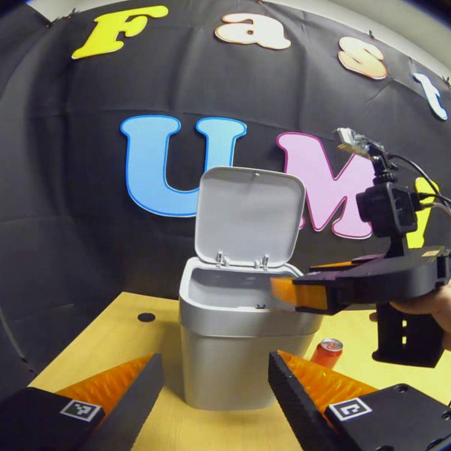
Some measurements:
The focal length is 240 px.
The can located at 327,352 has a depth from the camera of 44 centimetres.
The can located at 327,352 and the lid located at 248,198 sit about 41 centimetres from each other.
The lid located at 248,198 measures 19 centimetres across.
